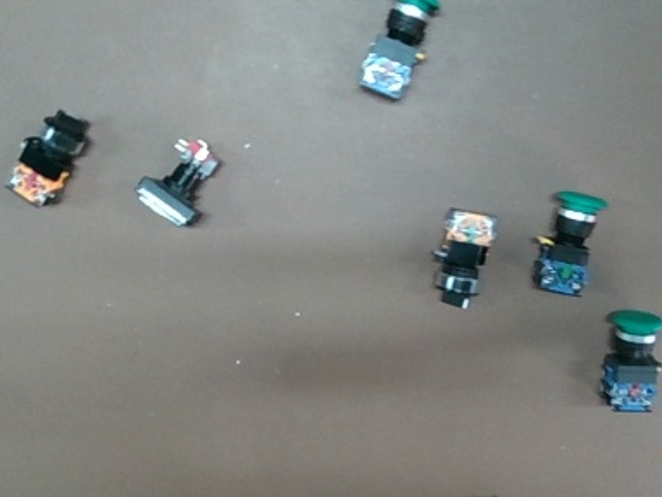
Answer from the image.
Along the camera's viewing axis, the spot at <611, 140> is 540 millimetres out.
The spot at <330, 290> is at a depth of 567 millimetres.
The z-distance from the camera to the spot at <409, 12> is 505 millimetres.
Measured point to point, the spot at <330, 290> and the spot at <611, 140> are 257 millimetres apart.
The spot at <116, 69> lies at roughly 545 millimetres from the camera.
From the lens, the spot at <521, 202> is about 550 millimetres away.
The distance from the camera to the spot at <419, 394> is 578 millimetres.
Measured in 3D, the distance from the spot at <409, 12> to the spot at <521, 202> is 175 millimetres.
